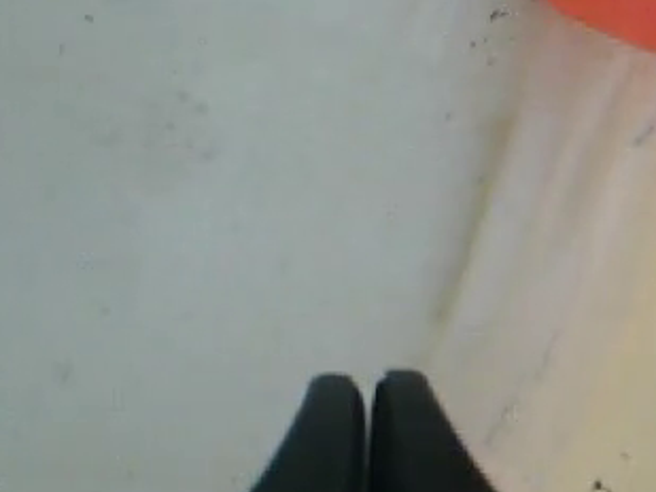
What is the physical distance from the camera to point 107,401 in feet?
0.573

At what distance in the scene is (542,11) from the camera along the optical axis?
170 millimetres

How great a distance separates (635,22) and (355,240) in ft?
0.191

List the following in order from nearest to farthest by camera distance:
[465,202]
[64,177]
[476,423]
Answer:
[64,177] < [465,202] < [476,423]

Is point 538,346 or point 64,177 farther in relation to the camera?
point 538,346

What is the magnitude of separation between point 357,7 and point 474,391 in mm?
79

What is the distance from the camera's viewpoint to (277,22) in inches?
6.17

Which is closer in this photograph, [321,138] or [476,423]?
[321,138]

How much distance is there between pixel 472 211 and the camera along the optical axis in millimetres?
182

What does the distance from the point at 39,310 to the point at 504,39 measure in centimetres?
8.6

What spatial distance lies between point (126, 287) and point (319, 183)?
0.035 m

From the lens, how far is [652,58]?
0.578 feet

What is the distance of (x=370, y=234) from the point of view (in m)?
0.178

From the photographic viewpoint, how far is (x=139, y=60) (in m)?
0.152

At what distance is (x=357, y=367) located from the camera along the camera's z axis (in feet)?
0.618

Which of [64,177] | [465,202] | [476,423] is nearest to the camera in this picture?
[64,177]

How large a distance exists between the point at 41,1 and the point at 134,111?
21 mm

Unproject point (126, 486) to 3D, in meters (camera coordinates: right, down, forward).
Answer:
(-0.034, 0.041, 0.183)

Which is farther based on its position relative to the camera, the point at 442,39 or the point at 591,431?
the point at 591,431

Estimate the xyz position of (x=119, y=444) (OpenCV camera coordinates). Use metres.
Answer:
(-0.034, 0.033, 0.179)

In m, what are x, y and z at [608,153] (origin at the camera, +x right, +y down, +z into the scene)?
(0.050, -0.016, 0.183)

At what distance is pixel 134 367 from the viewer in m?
0.174
